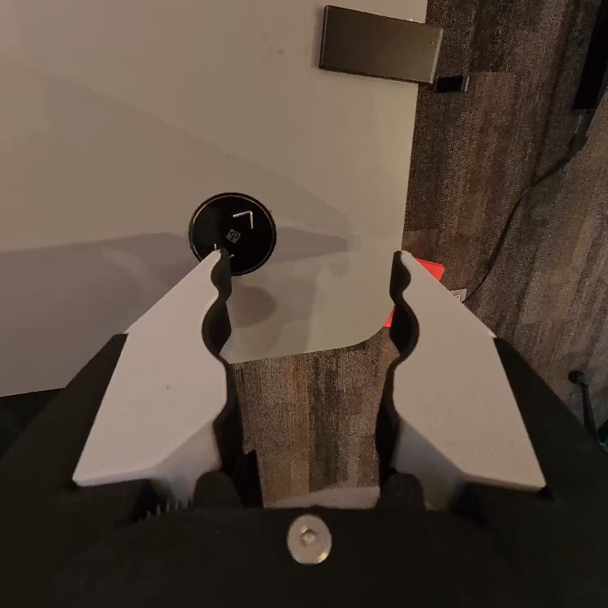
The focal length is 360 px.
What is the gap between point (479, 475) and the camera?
0.063 metres

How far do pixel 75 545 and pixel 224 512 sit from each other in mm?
21

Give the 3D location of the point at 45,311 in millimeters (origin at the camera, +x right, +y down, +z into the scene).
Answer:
(-110, 2, 157)

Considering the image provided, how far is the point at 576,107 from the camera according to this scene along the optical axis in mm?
1232

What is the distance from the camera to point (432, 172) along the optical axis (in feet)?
4.041

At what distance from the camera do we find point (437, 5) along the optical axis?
3.289 ft

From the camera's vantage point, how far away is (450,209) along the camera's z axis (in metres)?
1.313

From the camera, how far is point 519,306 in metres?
1.606

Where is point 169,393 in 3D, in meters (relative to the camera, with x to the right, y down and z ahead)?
(-0.027, 0.018, 0.076)

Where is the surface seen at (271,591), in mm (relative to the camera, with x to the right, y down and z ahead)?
(-4, 35, 47)

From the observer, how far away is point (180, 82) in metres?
0.136

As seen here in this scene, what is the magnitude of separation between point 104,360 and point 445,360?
0.077 meters

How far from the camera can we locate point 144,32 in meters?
0.127

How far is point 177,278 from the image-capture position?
166 mm
